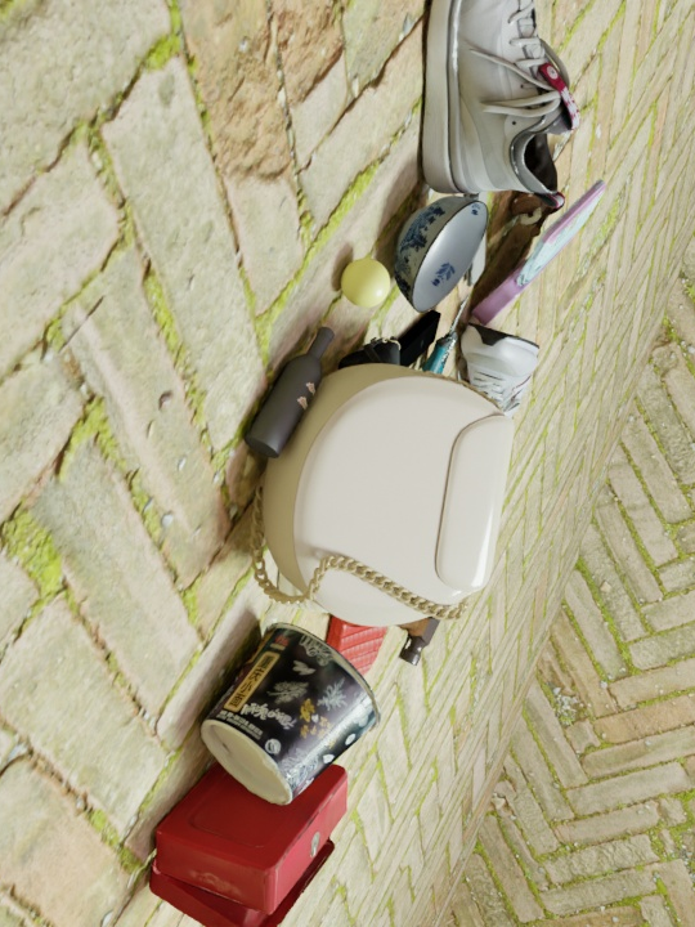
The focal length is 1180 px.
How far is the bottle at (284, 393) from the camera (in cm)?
92.1
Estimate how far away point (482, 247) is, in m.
1.24
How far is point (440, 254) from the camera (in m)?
1.04
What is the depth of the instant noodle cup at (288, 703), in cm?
105.7
